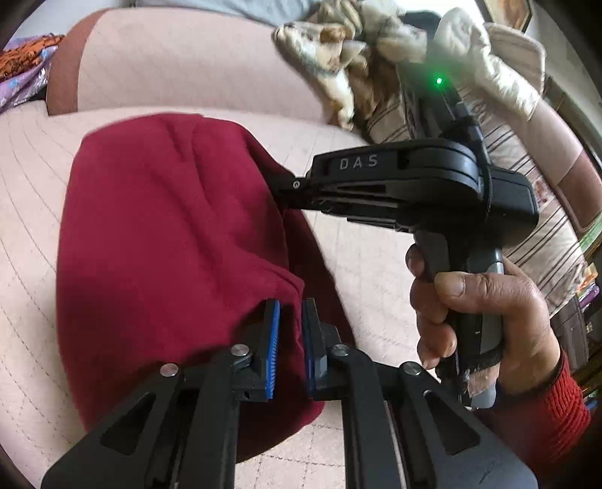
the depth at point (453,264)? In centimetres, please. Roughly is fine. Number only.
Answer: 9
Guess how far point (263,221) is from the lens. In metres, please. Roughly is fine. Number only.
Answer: 0.15
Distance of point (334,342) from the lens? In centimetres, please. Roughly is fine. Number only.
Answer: 8
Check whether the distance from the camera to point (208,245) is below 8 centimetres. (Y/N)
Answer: N
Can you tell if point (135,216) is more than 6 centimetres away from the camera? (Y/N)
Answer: Y
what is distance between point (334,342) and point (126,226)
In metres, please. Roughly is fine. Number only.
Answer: 0.12
